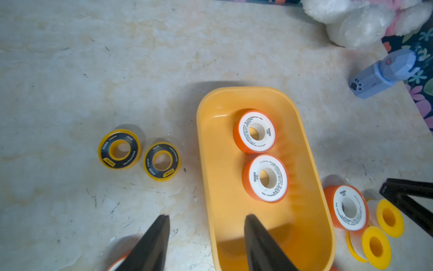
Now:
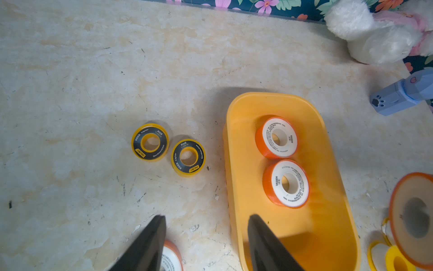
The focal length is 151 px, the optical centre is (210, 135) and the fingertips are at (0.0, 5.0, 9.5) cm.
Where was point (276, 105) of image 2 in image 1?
[252, 98]
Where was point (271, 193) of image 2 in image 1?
[250, 190]
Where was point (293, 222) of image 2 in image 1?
[273, 215]
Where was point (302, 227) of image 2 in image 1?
[283, 220]
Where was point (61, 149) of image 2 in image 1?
[20, 166]
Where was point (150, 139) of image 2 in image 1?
[120, 146]
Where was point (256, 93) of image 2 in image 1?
[228, 88]
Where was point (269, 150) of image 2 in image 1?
[246, 146]
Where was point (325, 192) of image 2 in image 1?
[304, 183]
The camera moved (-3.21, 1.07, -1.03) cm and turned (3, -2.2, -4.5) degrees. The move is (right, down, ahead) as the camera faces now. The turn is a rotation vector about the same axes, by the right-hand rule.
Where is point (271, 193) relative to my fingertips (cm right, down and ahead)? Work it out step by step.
Same point in image 1: (250, 190)
Lens distortion: small
Without the rotation = (250, 190) rotated by (-3, 2.2, 4.5) degrees = (252, 203)
Shift in x = 252 - 271 = -19 px
Pixels from centre = 252 - 210 = 42 px
Depth = (focal length * move right - pixels from centre * move ahead) / shift = (151 * (-3.21) - 42 * (-1.03)) / (-19) = (-484.71 - (-43.26)) / (-19) = -441.45 / (-19) = 23.2 cm
Right of the camera ~ 9.4 cm
Down from the camera ~ 8.4 cm
Offset = (right, down, depth) - fingertips = (9.4, 8.4, 23.2) - (0.0, 5.0, 9.5) = (9.4, 3.4, 13.7) cm
Between the fingers? no
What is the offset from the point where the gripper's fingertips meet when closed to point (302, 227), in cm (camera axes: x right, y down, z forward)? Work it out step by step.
Same point in image 1: (283, 220)
Lens distortion: small
Without the rotation = (283, 220) rotated by (-3, 2.2, 4.5) degrees = (285, 239)
Shift in x = 285 - 302 = -17 px
Pixels from centre = 285 - 210 = 75 px
Depth = (focal length * move right - pixels from centre * move ahead) / shift = (151 * (-3.21) - 75 * (-1.03)) / (-17) = (-484.71 - (-77.25)) / (-17) = -407.46 / (-17) = 24.0 cm
Right of the camera ~ 14.7 cm
Down from the camera ~ 13.7 cm
Offset = (right, down, depth) - fingertips = (14.7, 13.7, 24.0) - (0.0, 5.0, 9.5) = (14.7, 8.7, 14.5) cm
Between the fingers? no
